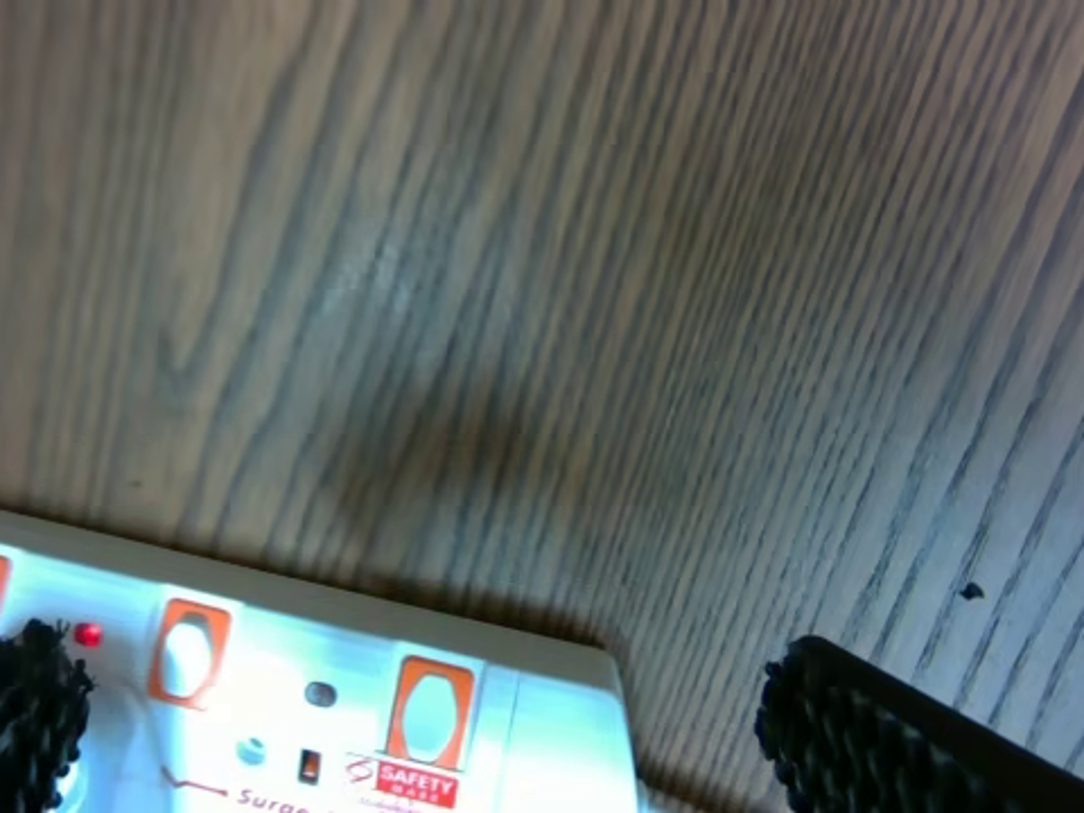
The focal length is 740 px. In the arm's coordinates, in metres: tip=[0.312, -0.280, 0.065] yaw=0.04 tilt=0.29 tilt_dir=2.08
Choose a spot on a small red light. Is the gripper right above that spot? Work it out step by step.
Small red light: at (89, 631)
Going straight down, the gripper lands at: (484, 501)
Offset right in the image: about -0.085 m
Offset up in the image: about -0.027 m
Image right, in the arm's axes = (cos(yaw), sin(yaw)) = (cos(0.04), sin(0.04)) = (0.999, 0.040)
Image up, in the arm's axes = (-sin(yaw), cos(yaw)) = (-0.040, 0.999)
Move = offset right * image right + offset up * image up = -0.085 * (0.999, 0.040) + (-0.027) * (-0.040, 0.999) = (-0.084, -0.030) m
New position = tip + move = (0.312, -0.280) + (-0.084, -0.030) = (0.228, -0.310) m
Distance to move = sqrt((-0.084)^2 + (-0.030)^2) = 0.089 m
Lined up (within 0.02 m)? 0.089 >= 0.02, so no
